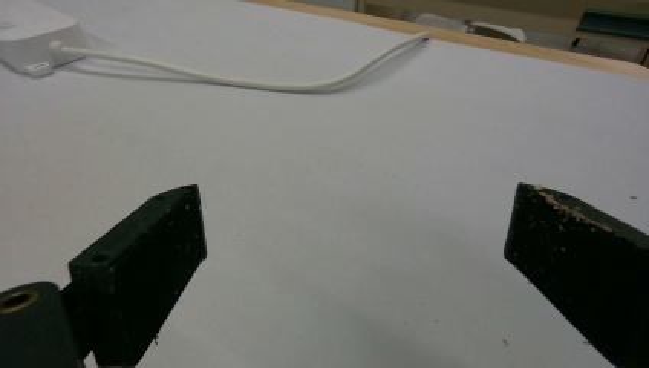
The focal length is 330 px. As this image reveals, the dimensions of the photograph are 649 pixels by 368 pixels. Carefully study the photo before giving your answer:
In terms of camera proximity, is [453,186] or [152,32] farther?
[152,32]

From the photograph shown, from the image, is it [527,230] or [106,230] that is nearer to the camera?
[527,230]

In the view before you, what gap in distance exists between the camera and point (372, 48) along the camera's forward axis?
351 millimetres

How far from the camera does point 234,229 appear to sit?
7.00 inches

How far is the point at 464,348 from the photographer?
133 mm

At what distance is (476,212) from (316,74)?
19.3cm

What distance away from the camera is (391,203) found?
19.1 cm

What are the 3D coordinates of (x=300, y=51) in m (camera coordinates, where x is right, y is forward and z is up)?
(-0.024, 0.347, 0.138)

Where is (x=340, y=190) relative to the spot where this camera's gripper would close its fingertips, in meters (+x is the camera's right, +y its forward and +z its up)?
(0.001, 0.086, 0.002)

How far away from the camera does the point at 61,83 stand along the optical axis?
0.989 feet

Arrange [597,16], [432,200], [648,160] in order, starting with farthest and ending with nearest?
[597,16] → [648,160] → [432,200]

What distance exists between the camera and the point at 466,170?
0.210 meters

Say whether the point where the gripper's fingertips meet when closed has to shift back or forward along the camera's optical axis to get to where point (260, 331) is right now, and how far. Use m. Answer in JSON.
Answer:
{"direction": "forward", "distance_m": 0.026}

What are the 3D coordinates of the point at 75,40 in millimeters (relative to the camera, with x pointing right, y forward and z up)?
(-243, 323, 140)

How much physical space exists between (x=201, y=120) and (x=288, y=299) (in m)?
0.166

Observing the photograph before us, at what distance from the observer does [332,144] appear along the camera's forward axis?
23.2 cm

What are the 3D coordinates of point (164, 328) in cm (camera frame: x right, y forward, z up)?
(-6.7, 13.9, -6.1)

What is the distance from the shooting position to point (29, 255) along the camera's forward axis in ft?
0.546

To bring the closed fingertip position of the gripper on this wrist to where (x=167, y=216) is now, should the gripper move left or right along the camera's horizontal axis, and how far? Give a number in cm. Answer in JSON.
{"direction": "left", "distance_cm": 4.5}

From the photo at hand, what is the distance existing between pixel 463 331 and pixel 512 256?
6.1 cm

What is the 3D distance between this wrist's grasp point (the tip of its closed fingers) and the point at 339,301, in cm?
5.8

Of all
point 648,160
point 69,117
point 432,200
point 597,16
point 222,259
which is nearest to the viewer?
point 222,259

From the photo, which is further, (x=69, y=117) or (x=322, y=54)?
(x=322, y=54)

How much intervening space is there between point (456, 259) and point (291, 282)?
8.1cm

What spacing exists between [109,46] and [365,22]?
0.310m

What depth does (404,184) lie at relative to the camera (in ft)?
0.664

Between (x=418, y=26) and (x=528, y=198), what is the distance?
0.410 meters
